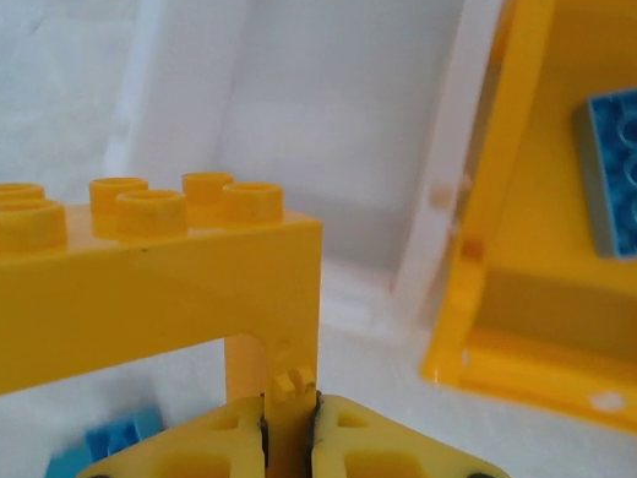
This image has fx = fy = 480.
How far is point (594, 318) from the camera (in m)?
0.20
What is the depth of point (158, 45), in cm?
18.2
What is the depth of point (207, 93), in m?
0.22
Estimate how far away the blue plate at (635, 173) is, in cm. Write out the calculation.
Real size ~ 6.4 cm
Edge pixels: (629, 90), (629, 256)
Size in the image = 256 - 90 = 166 px
Distance = focal length * real size / size in the image = 480 * 6.4 / 166 = 18.5 cm
